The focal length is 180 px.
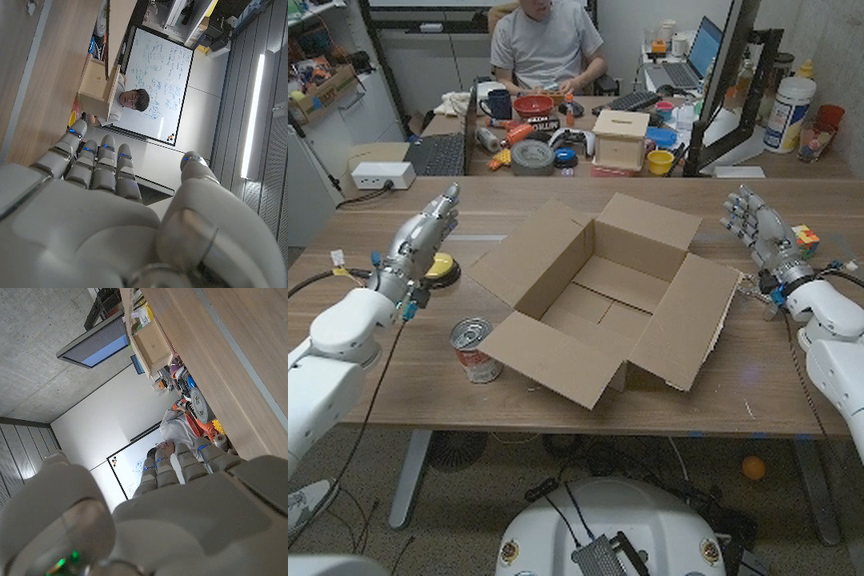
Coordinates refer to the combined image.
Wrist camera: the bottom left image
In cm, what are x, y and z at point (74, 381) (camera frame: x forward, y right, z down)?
(198.7, -82.1, -54.2)

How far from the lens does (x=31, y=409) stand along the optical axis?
1.95 meters

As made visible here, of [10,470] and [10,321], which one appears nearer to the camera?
[10,321]

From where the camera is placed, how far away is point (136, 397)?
7.656 ft

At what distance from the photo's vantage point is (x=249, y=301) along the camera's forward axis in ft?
0.78

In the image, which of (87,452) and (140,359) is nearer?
(140,359)

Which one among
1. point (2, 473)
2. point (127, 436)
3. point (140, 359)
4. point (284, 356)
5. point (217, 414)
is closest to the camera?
point (284, 356)

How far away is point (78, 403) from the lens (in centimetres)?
246.7

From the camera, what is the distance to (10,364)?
1256 millimetres

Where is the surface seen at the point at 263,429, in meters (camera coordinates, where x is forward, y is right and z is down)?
(0.356, 0.212, -0.003)

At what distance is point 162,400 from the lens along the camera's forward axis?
227.3 cm

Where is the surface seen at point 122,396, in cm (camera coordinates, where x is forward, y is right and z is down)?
(236.8, -29.8, -43.4)

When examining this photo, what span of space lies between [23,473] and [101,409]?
1189 mm

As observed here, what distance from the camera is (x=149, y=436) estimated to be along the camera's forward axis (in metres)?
2.09

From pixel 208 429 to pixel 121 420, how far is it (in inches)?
63.09

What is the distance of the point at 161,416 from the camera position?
7.438 ft

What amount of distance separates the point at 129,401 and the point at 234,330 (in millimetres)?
2095

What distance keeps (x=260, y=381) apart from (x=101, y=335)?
80.8 cm

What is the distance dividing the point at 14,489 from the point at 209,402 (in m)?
1.80

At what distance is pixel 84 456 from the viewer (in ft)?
7.94

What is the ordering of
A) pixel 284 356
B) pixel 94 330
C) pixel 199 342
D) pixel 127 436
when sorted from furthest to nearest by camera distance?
1. pixel 127 436
2. pixel 94 330
3. pixel 199 342
4. pixel 284 356

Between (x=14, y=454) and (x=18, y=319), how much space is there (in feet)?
4.03

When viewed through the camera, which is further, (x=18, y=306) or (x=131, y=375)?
(x=131, y=375)
